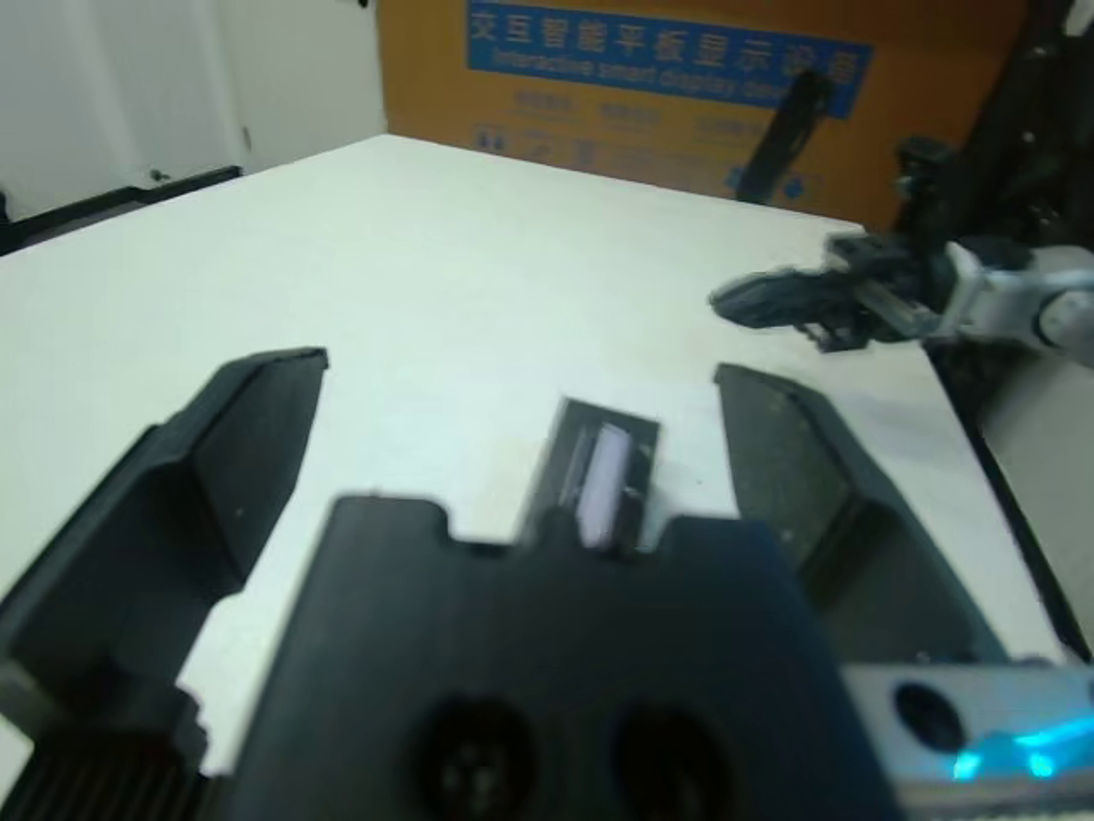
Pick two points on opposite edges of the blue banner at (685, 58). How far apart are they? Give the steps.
Actual size ≈ 123.0 cm
Edge pixels: (467, 31), (863, 81)
Size in the image = sqrt((863 - 467)^2 + (81 - 31)^2) = 399 px
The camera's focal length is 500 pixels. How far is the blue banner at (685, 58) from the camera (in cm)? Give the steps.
Distance = focal length * actual size / size in the image = 500 * 123.0 / 399 = 154.1 cm
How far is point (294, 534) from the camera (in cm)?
25.7
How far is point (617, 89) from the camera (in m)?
1.616
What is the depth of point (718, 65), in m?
1.571
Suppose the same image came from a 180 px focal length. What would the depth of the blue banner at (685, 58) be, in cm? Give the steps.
Distance = focal length * actual size / size in the image = 180 * 123.0 / 399 = 55.5 cm
